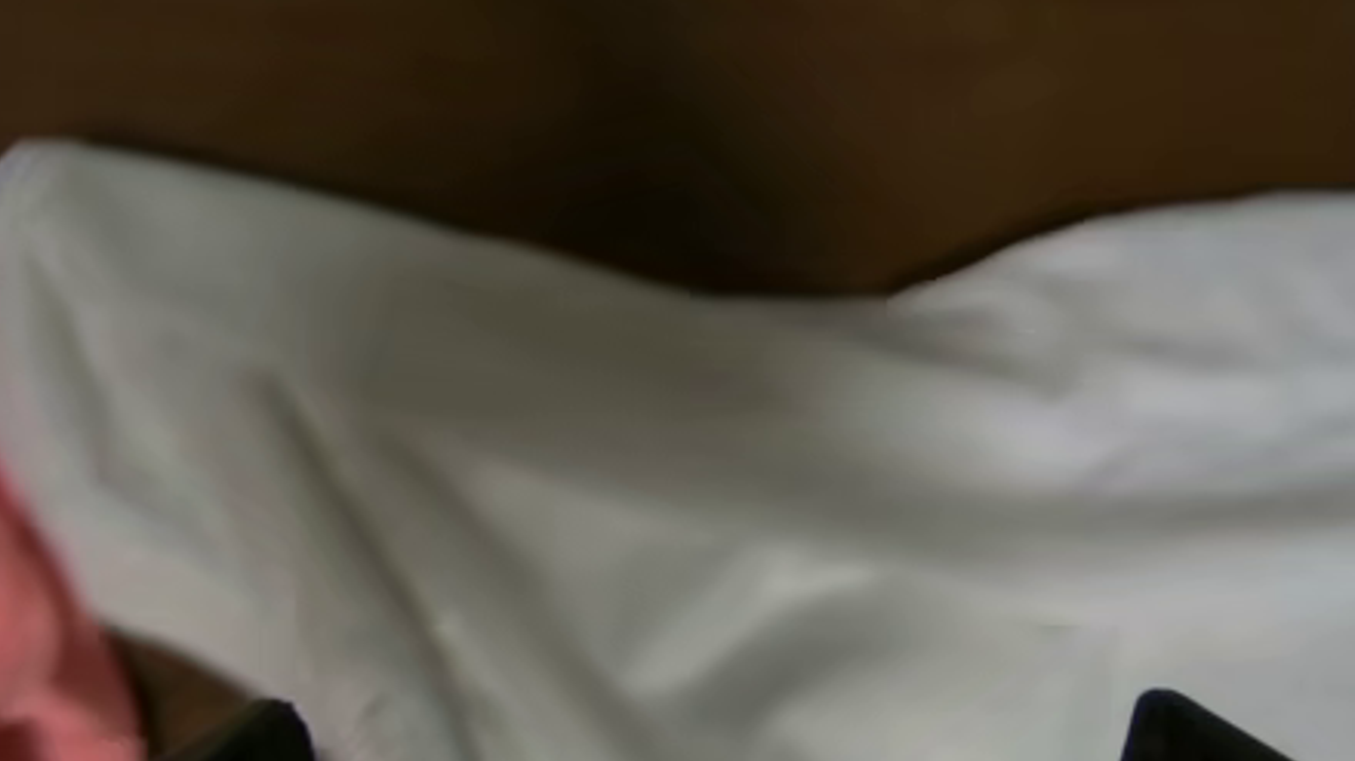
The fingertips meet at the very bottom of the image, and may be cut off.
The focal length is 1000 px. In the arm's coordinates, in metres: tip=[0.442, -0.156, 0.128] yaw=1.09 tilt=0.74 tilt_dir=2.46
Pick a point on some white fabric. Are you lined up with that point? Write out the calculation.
White fabric: at (712, 586)
Going straight down, the gripper lands at: (590, 699)
Gap right in the picture ≈ 0.026 m
Gap up in the picture ≈ 0.025 m
Picture right, in the arm's axes = (cos(yaw), sin(yaw)) = (cos(1.09), sin(1.09)) = (0.462, 0.887)
Picture up, in the arm's axes = (-sin(yaw), cos(yaw)) = (-0.887, 0.462)
Move = gap right × picture right + gap up × picture up = 0.026 × (0.462, 0.887) + 0.025 × (-0.887, 0.462) = (-0.010, 0.035) m
New position = tip + move = (0.442, -0.156) + (-0.010, 0.035) = (0.432, -0.121) m
Length of the move = √((-0.010)² + 0.035²) = 0.036 m
Lined up (within 0.02 m)? 0.036 ≥ 0.02, so no
